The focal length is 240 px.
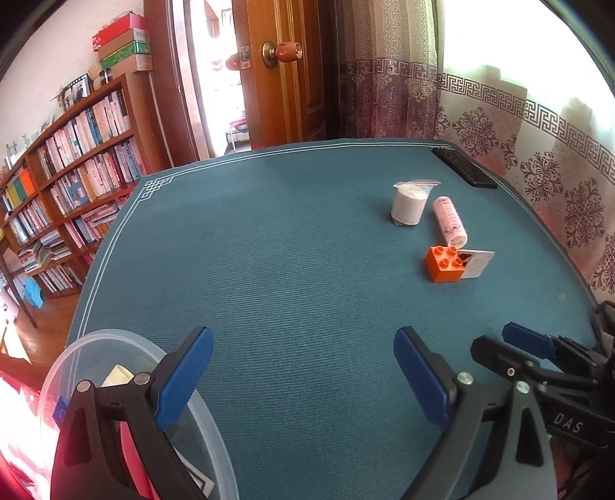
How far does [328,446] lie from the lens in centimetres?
12.1

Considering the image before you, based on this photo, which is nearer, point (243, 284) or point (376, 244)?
point (243, 284)

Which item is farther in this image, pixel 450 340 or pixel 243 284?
pixel 243 284

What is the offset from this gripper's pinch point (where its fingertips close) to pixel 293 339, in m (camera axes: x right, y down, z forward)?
(-0.008, 0.025, 0.047)

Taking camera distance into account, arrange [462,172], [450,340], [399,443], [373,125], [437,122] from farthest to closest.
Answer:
[373,125] → [437,122] → [462,172] → [450,340] → [399,443]

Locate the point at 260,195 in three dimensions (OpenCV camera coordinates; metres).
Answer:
(-0.061, -0.095, 0.320)

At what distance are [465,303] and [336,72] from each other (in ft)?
3.094

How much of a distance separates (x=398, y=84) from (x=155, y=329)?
698mm

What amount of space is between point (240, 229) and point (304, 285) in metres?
0.114

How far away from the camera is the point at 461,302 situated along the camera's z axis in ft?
0.609

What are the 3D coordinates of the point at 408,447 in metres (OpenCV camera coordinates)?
(0.072, 0.126, 0.112)

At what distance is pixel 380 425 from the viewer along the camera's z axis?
127mm

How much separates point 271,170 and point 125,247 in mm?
264

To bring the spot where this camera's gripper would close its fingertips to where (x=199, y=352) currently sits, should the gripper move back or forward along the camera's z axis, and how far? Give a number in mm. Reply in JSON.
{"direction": "back", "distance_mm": 37}

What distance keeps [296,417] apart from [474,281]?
21.3cm

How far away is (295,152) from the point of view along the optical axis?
42.3cm

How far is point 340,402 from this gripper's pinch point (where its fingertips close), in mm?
68

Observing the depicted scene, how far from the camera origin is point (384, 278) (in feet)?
0.694

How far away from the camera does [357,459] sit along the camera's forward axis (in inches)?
4.43

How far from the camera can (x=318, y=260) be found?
232 mm

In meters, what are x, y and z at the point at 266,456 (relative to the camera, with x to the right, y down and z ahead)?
(-0.024, 0.128, 0.117)

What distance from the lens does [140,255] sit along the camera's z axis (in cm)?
25.5

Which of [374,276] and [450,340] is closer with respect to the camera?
[450,340]

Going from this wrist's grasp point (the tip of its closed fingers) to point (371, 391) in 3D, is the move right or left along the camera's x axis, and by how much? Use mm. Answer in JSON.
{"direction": "right", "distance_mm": 49}

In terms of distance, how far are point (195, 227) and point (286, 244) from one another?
12.9cm

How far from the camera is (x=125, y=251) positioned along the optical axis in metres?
0.263

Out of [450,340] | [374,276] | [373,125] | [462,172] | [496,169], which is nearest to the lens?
[450,340]
